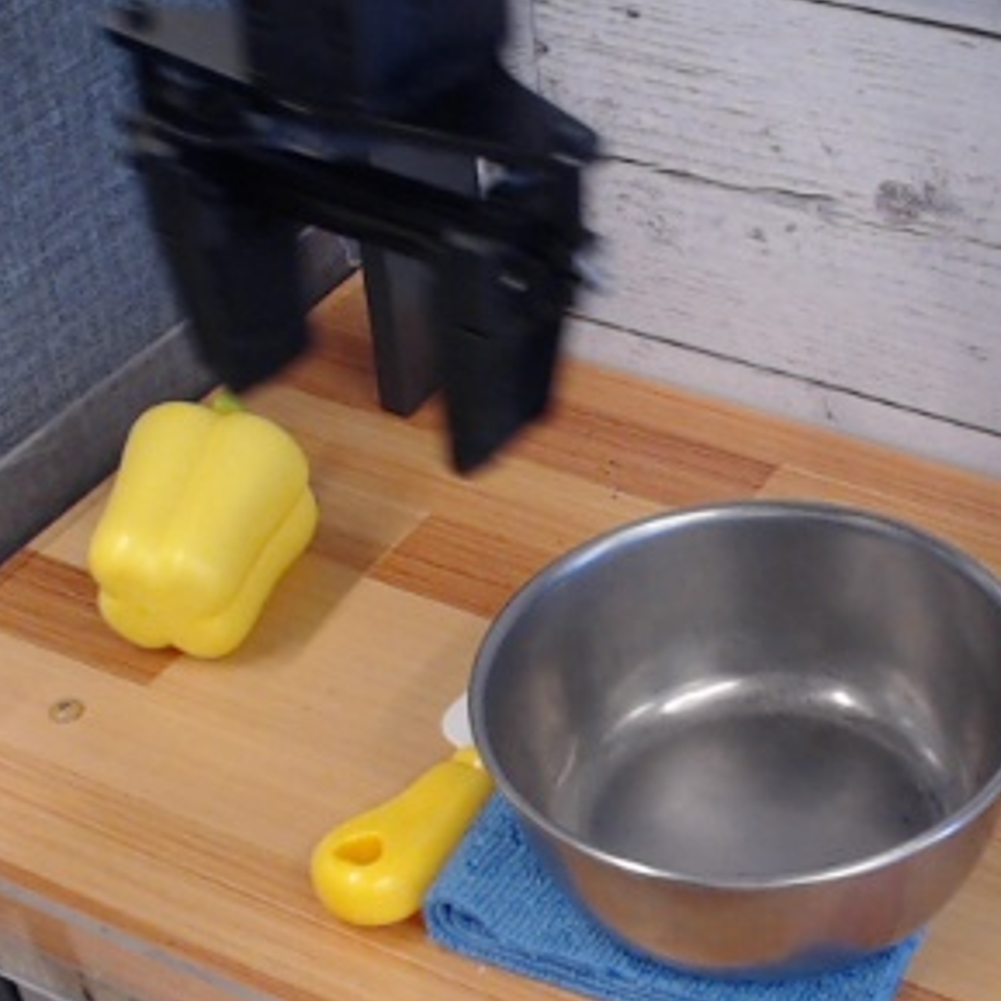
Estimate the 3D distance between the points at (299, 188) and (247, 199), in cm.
1.4
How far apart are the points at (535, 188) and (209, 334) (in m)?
0.081
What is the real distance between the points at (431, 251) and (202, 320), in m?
0.065
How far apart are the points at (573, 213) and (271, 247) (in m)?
0.080
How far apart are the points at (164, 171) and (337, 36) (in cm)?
5.3
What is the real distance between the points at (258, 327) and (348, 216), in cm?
4.3
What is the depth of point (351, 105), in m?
0.360
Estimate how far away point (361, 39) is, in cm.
35.2
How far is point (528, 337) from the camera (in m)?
0.398
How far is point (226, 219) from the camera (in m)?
0.398
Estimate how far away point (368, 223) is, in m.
0.383
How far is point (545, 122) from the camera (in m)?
0.362
